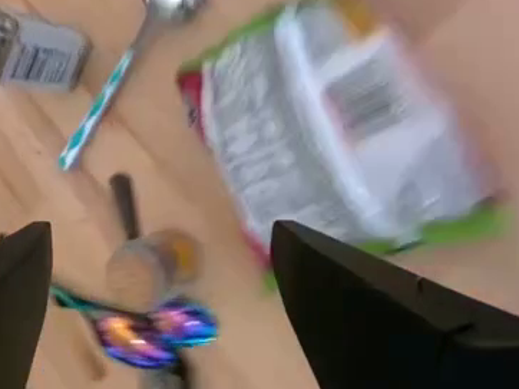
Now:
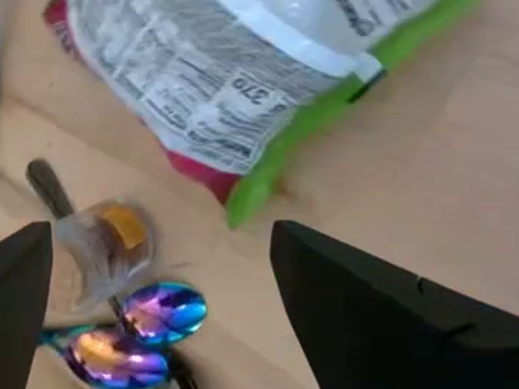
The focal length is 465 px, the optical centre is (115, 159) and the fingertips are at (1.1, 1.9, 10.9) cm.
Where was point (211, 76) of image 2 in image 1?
[302, 200]
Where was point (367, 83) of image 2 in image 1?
[404, 247]
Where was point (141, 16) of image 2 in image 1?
[266, 139]
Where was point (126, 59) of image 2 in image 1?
[245, 160]
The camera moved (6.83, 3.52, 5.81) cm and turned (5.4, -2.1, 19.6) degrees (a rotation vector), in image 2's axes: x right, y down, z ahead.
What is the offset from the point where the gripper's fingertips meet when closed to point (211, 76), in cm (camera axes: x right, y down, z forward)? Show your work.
In image 1: (302, 200)
Lens distortion: small
Without the rotation = (302, 200) rotated by (-5.4, 2.1, -19.6) degrees = (334, 175)
Disparity in x = 334 − 211 = 123 px
Pixels from centre = 334 − 115 = 219 px
Depth = (focal length × move right − pixels from centre × move ahead) / disparity = (465 × 6.83 − 219 × 5.81) / 123 = (3175.95 − 1272.39) / 123 = 1903.56 / 123 = 15.5 cm
Right of the camera = (x − centre x) × depth / focal length = (211 − 115) × 15.5 / 465 = 3.2 cm
Down from the camera = (y − centre y) × depth / focal length = (76 − 159) × 15.5 / 465 = -2.8 cm
Offset = (right, down, depth) − fingertips = (3.2, -2.8, 15.5) − (1.1, 1.9, 10.9) = (2.1, -4.7, 4.6) cm
Is that point where the fingertips would close? no
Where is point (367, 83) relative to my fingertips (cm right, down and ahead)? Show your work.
In image 1: (404, 247)
Lens distortion: small
Without the rotation = (404, 247) rotated by (-5.4, 2.1, -19.6) degrees = (453, 185)
Disparity in y = 185 − 83 = 102 px
Pixels from centre = 185 − 159 = 26 px
Depth = (focal length × move down − pixels from centre × move ahead) / disparity = (465 × 3.52 − 26 × 5.81) / 102 = (1636.8 − 151.06) / 102 = 1485.74 / 102 = 14.6 cm
Right of the camera = (x − centre x) × depth / focal length = (367 − 115) × 14.6 / 465 = 7.9 cm
Down from the camera = (y − centre y) × depth / focal length = (83 − 159) × 14.6 / 465 = -2.4 cm
Offset = (right, down, depth) − fingertips = (7.9, -2.4, 14.6) − (1.1, 1.9, 10.9) = (6.8, -4.3, 3.7) cm
Is that point where the fingertips would close? no
